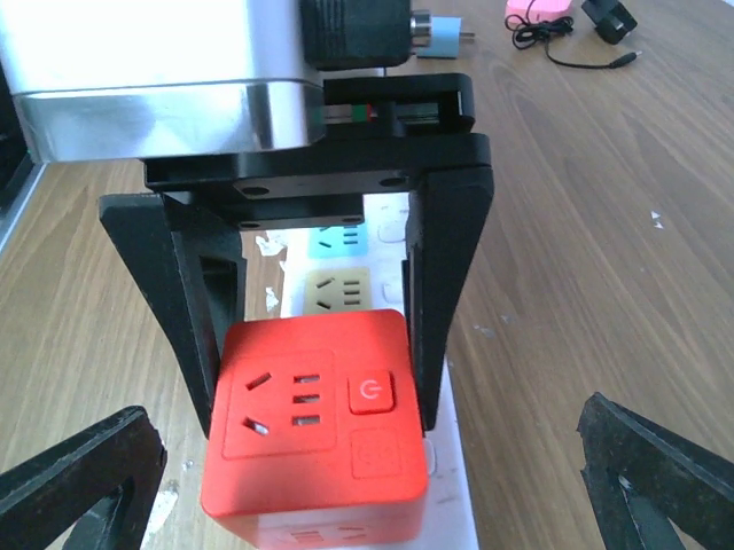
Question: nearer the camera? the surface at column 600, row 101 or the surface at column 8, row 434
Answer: The nearer one is the surface at column 8, row 434.

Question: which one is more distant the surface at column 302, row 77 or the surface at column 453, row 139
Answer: That would be the surface at column 453, row 139.

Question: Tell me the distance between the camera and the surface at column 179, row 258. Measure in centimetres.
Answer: It's 12.3 cm away.

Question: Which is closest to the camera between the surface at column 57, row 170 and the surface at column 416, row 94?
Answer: The surface at column 416, row 94 is closest.

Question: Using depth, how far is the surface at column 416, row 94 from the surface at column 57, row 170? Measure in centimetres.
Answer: approx 36.9 cm

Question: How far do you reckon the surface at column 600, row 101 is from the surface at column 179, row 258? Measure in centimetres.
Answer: About 39.4 cm apart.

